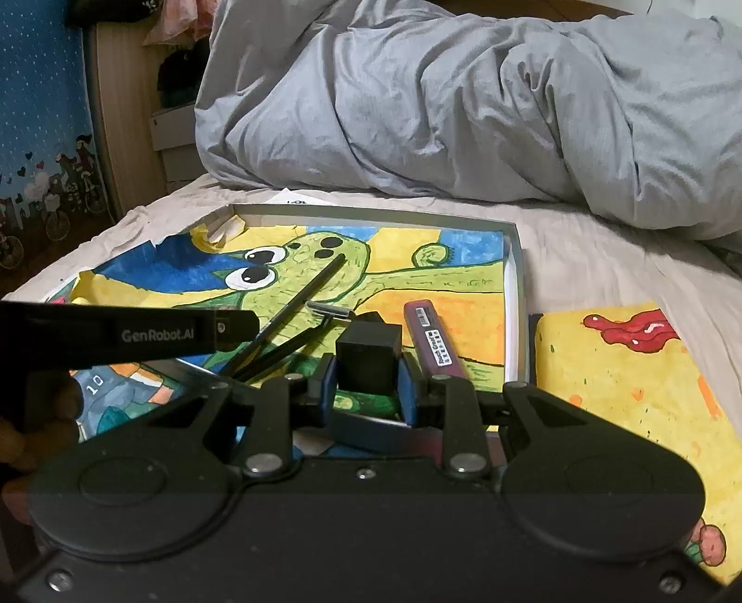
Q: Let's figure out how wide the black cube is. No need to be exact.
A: 0.03 m
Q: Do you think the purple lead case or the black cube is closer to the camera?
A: the black cube
